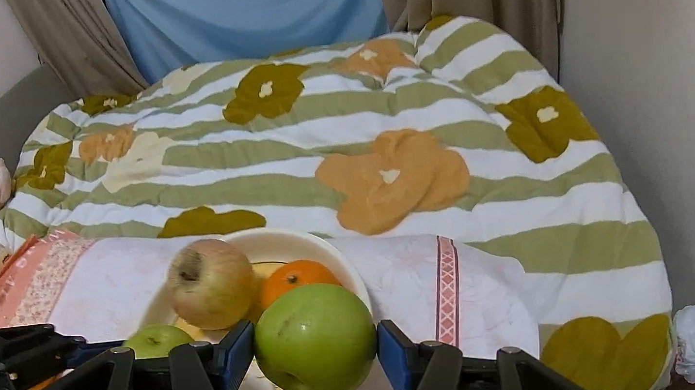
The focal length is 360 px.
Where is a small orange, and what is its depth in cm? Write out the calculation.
Pixel: (295, 274)
Edges: (260, 291), (328, 269)
Span in the image = √((328 − 260)² + (291 − 269)²) = 71 px
Real span ≈ 5.3 cm
Distance = focal length × real span ÷ span in the image = 360 × 5.3 ÷ 71 = 26.9 cm
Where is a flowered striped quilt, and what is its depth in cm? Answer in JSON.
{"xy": [443, 130], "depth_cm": 64.0}
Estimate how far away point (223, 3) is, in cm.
121.0
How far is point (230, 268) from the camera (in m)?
0.260
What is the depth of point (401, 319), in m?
0.264
